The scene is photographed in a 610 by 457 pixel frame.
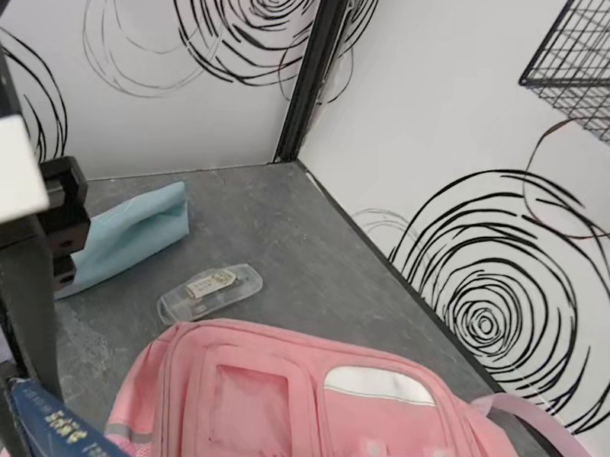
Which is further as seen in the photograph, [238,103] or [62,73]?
[238,103]

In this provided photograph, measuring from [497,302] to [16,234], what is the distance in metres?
0.632

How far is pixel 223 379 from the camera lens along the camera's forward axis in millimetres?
438

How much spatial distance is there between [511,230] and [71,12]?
23.52 inches

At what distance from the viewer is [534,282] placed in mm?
663

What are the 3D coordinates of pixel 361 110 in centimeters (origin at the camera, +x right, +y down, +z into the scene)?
(7.6, -16.7, 86.3)

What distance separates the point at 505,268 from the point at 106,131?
1.864 feet

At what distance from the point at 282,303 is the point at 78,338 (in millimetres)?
253

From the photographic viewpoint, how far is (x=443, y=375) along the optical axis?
25.04 inches

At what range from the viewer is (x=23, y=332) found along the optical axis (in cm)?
16.1

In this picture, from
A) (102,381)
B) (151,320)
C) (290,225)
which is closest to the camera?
(102,381)

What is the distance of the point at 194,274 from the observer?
622 millimetres

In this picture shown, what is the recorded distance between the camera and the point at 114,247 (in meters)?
0.549

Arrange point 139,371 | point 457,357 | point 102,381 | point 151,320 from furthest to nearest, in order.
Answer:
point 457,357 → point 151,320 → point 102,381 → point 139,371

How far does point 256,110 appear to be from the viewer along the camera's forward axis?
0.885 meters

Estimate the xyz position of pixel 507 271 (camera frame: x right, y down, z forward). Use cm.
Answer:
(23.5, 5.4, 68.8)

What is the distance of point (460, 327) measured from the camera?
73.6cm

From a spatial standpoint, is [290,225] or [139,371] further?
[290,225]

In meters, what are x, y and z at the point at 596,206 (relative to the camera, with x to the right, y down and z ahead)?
(0.289, -0.016, 0.613)

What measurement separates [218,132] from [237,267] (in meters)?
0.309

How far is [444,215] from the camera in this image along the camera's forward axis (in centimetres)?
75.3

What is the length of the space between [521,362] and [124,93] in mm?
620

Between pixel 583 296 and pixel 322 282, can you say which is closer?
pixel 583 296
